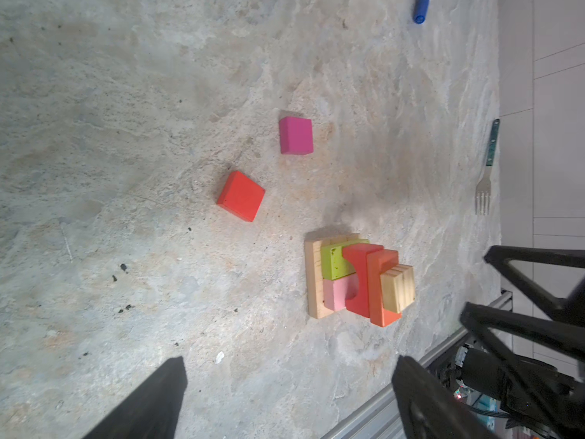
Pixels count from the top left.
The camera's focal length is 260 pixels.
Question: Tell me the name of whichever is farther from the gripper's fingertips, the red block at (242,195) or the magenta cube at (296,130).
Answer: The magenta cube

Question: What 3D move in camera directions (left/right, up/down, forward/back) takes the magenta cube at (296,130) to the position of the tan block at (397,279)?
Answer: 8.4cm to the right / 12.5cm down / 2.8cm back

